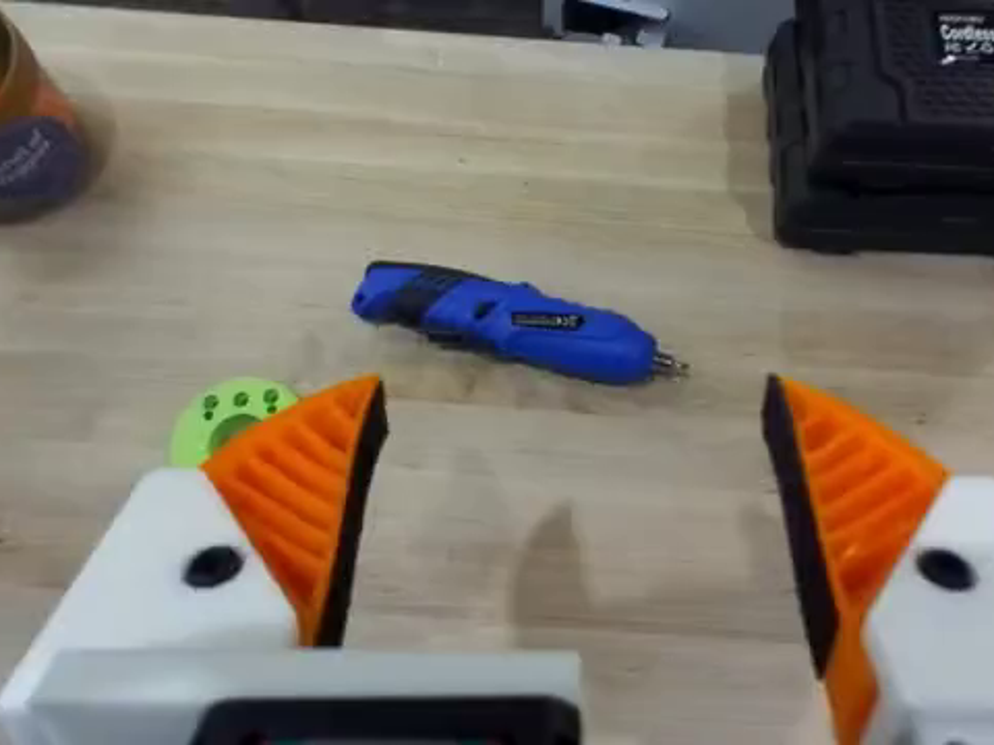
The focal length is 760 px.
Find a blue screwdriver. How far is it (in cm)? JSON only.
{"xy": [510, 321], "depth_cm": 48.7}
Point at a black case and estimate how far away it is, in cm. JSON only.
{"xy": [976, 104], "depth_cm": 45.3}
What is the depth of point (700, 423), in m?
0.512
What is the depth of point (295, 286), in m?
0.539
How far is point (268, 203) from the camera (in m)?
0.561
